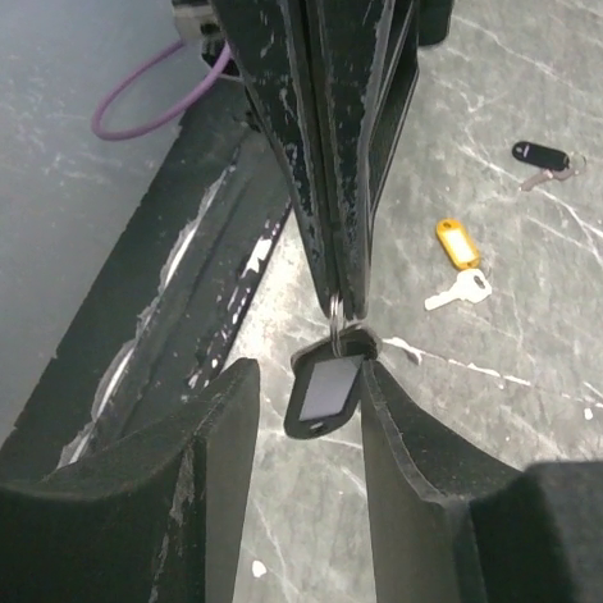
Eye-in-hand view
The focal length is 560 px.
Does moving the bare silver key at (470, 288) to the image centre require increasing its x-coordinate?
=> no
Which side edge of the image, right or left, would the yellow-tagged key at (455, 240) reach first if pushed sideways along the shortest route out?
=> right
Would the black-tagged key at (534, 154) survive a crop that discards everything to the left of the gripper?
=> yes
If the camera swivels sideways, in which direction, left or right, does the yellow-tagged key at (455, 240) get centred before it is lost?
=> right
